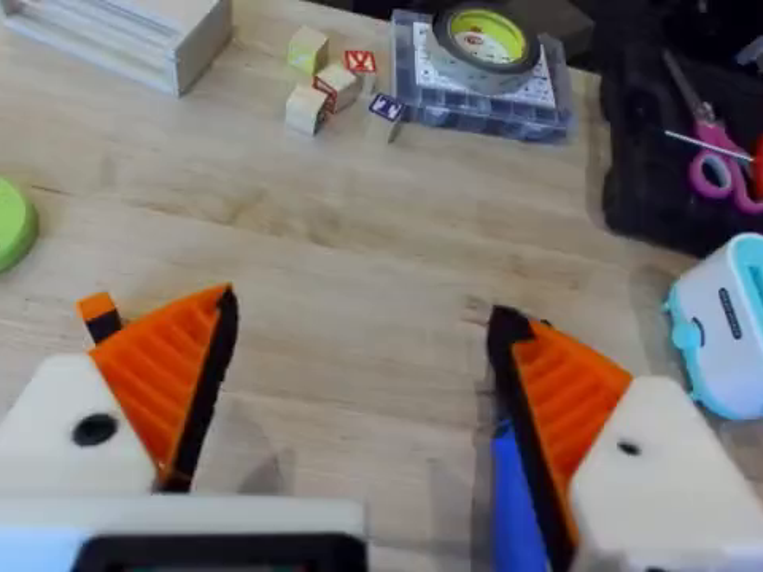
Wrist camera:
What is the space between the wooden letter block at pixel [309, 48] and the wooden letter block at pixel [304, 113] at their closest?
5 cm.
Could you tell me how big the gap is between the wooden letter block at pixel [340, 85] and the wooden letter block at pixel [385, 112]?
2 cm.
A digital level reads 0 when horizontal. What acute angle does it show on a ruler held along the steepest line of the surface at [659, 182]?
8°.
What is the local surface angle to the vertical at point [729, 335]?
1°.
